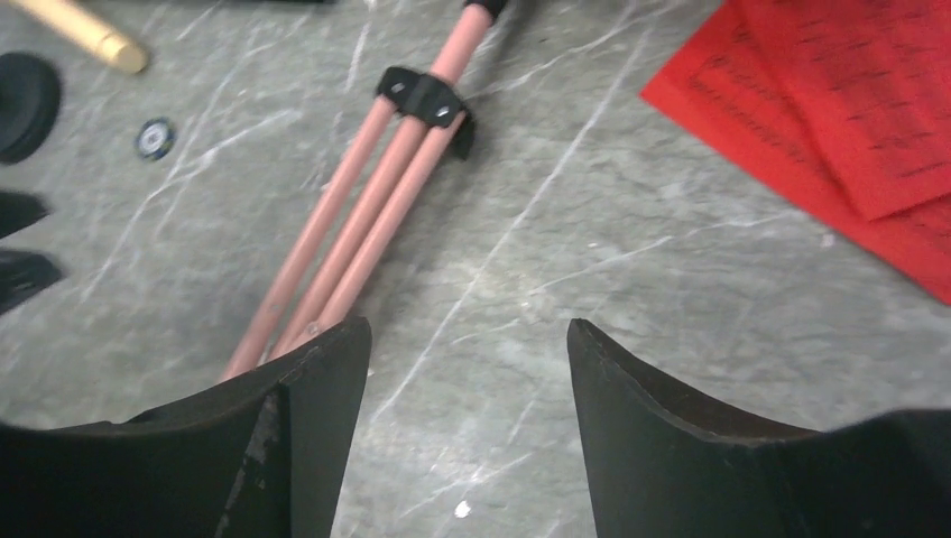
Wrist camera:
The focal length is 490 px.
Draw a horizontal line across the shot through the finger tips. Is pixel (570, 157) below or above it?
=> above
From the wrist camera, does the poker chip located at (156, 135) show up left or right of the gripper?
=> left
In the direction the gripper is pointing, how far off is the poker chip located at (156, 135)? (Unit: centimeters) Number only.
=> 27.6
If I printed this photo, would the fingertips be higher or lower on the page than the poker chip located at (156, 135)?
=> lower
